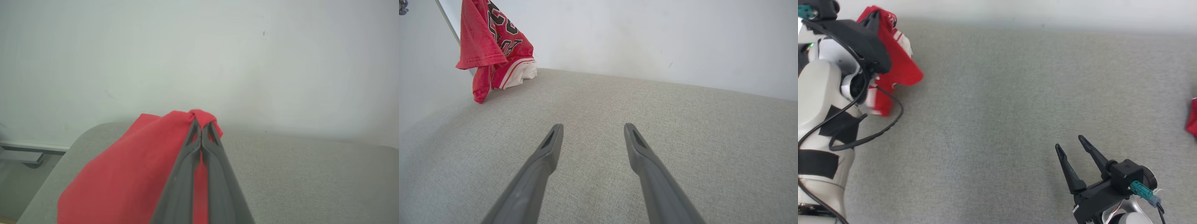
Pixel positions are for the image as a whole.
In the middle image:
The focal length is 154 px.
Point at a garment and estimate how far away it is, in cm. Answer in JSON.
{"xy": [492, 41], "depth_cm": 30.1}
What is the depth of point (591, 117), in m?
0.27
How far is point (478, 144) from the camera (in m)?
0.26
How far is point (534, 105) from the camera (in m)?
0.32
